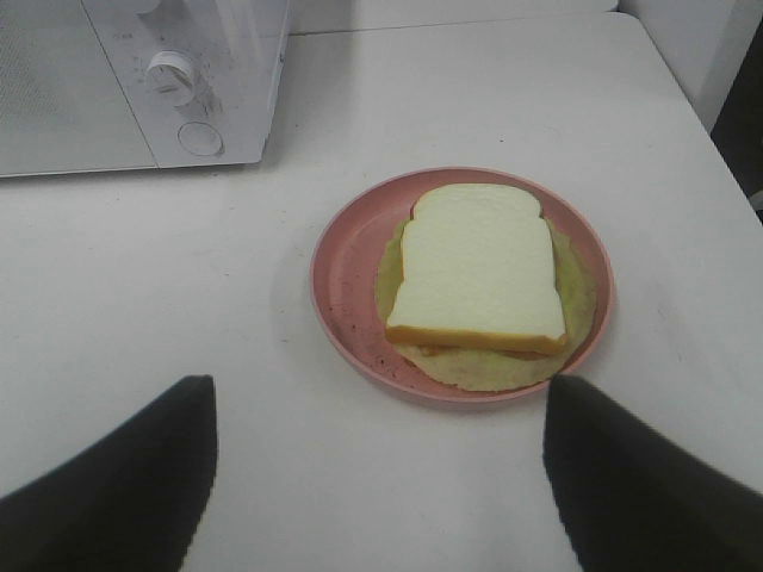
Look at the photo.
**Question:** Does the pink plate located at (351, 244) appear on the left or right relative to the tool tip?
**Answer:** left

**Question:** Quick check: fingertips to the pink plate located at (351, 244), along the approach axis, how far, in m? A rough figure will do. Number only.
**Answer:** 0.34

